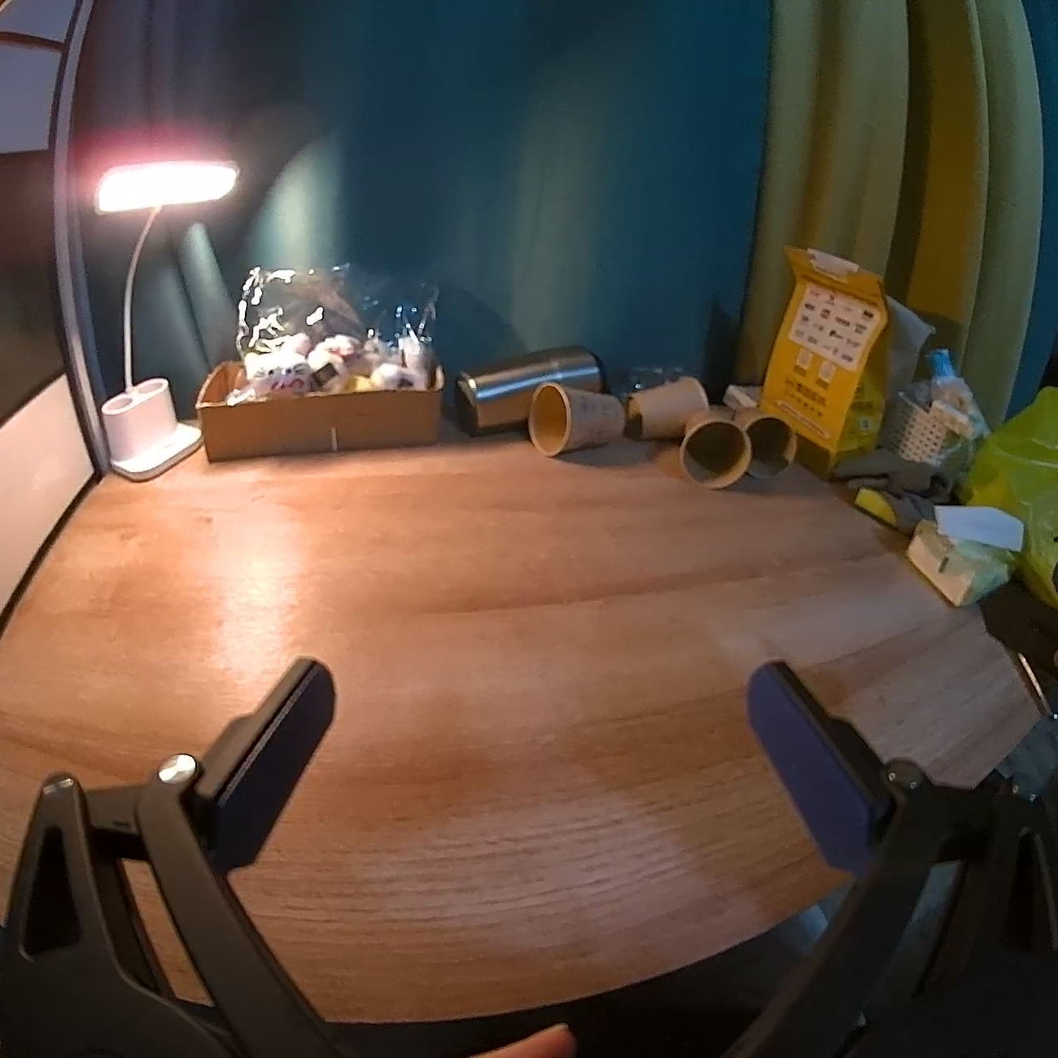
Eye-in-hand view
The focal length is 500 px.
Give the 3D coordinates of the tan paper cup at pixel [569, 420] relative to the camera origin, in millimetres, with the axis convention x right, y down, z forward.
[30, -106, 477]
